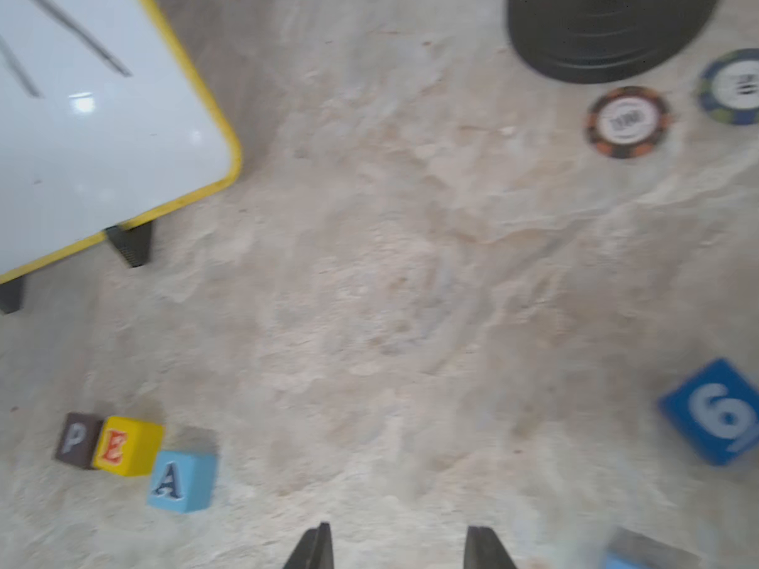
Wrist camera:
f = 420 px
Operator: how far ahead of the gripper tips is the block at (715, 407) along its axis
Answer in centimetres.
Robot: 7.5
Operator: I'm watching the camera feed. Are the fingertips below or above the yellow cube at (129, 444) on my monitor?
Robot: below
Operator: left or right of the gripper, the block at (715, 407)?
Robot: right
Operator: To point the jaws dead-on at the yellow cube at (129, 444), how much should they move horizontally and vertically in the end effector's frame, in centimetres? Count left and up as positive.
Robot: (+16.9, -10.2)
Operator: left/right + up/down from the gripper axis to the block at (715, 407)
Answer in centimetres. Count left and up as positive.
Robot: (-12.8, -2.3)
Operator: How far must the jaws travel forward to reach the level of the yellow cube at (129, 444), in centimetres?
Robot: 13.7
